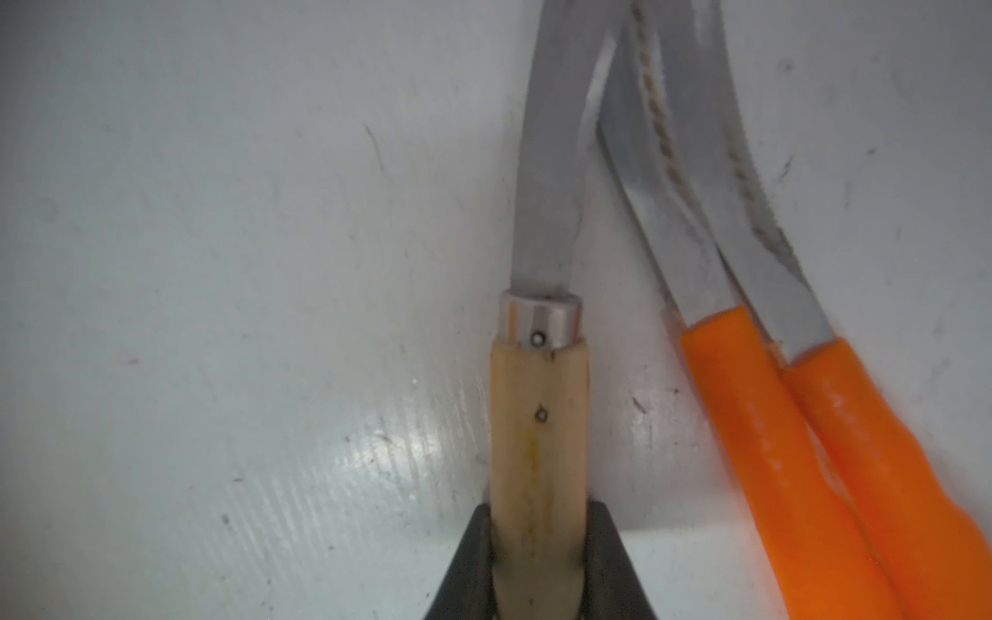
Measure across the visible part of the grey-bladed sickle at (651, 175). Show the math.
Actual size ≈ 1.2 cm
Endpoints: (621, 186), (679, 167)
Size in pixels = √((679 - 621)² + (186 - 167)²) = 61 px
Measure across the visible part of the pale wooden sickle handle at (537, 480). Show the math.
Actual size ≈ 2.0 cm
Endpoints: (490, 480), (587, 480)
Size in pixels = 587 - 490 = 97 px
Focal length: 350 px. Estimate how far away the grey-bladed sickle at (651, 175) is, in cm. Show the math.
Distance = focal length · actual size / size in pixels = 350 · 1.2 / 61 = 6.9 cm
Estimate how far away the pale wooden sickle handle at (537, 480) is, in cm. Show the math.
Distance = focal length · actual size / size in pixels = 350 · 2.0 / 97 = 7.2 cm
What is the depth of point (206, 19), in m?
0.062
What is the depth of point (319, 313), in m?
0.076
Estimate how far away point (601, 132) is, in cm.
6.8
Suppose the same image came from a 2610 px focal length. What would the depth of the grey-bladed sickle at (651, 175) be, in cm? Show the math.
Distance = focal length · actual size / size in pixels = 2610 · 1.2 / 61 = 51.3 cm
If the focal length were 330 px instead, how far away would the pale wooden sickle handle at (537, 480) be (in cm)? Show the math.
Distance = focal length · actual size / size in pixels = 330 · 2.0 / 97 = 6.8 cm
